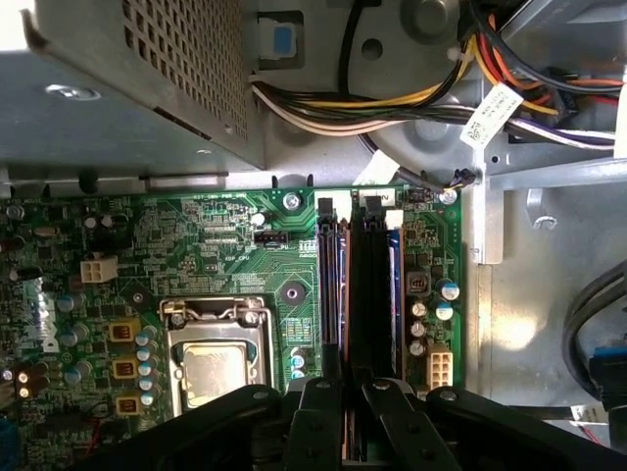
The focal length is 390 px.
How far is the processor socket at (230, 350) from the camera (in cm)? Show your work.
Real size ≈ 5.0 cm
Edges: (169, 358), (272, 345)
Size in pixels = √((272 - 169)² + (358 - 345)²) = 104 px
Distance from the camera = focal length · real size / size in pixels = 390 · 5.0 / 104 = 18.8 cm
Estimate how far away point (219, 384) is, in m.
0.185
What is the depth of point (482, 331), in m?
0.200
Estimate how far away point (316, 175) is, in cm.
18.8
